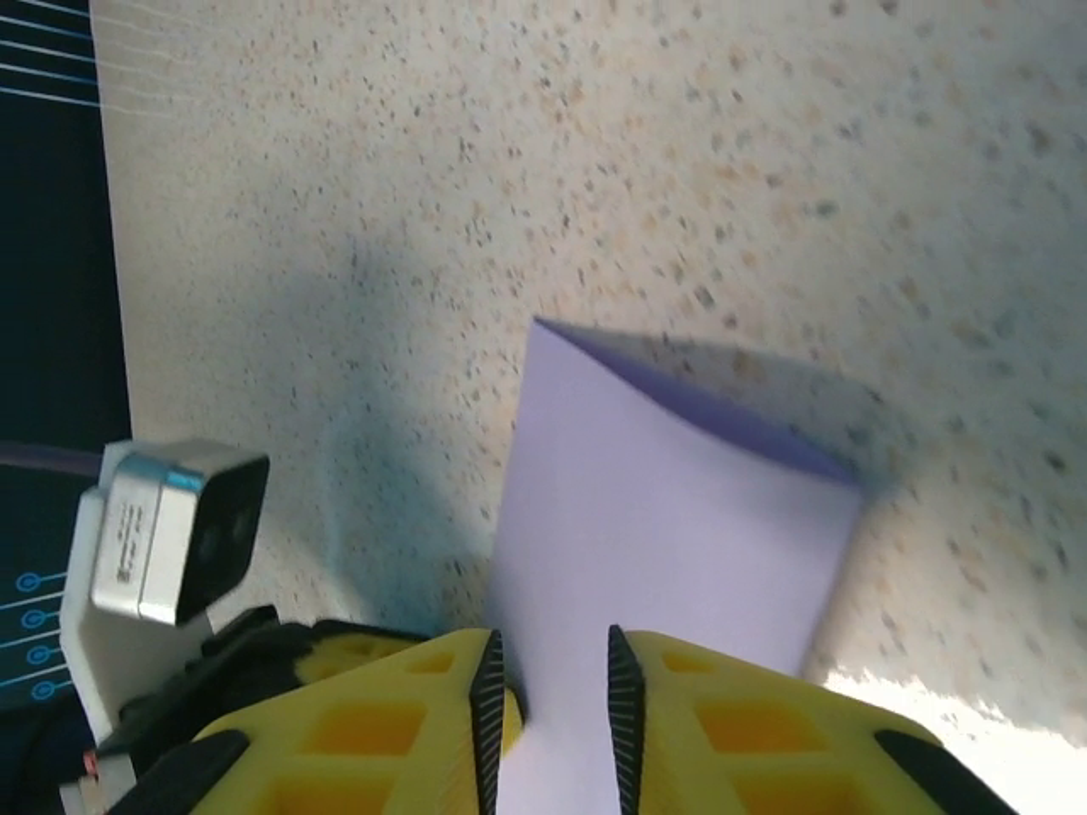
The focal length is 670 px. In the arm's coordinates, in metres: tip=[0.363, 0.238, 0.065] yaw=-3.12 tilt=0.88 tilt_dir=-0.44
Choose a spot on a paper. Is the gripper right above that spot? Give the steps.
Paper: at (666, 513)
Where the gripper would land: (766, 567)
Error right in the image ≈ -0.024 m
Error up in the image ≈ 0.007 m
Image right, in the arm's axes = (cos(yaw), sin(yaw)) = (cos(-3.12), sin(-3.12)) = (-1.000, -0.022)
Image up, in the arm's axes = (-sin(yaw), cos(yaw)) = (0.022, -1.000)
Move = error right × image right + error up × image up = -0.024 × (-1.000, -0.022) + 0.007 × (0.022, -1.000) = (0.024, -0.006) m
Target = tip + move = (0.363, 0.238) + (0.024, -0.006) = (0.387, 0.232) m
Distance to move = √(0.024² + (-0.006)²) = 0.025 m
Lined up (within 0.02 m)? 0.025 ≥ 0.02, so no
